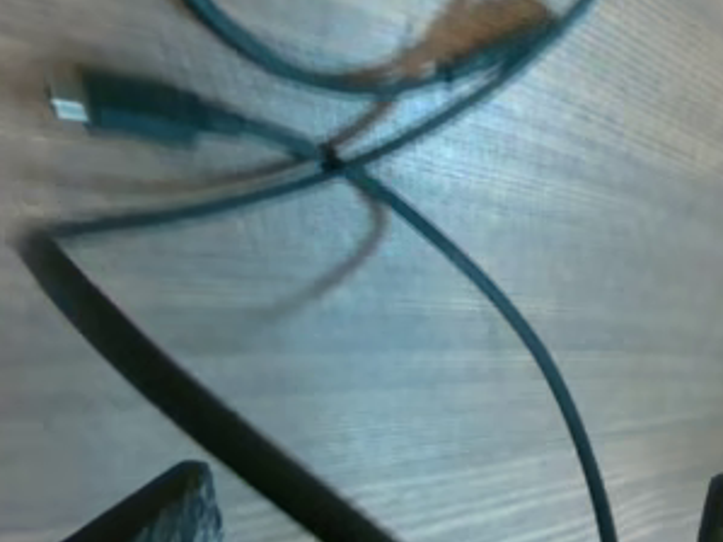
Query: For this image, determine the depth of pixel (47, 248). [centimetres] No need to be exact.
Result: 16
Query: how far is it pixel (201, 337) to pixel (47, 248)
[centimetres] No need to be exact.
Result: 4
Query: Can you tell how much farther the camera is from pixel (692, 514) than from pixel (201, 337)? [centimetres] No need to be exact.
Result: 26
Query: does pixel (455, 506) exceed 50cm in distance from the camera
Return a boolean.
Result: false
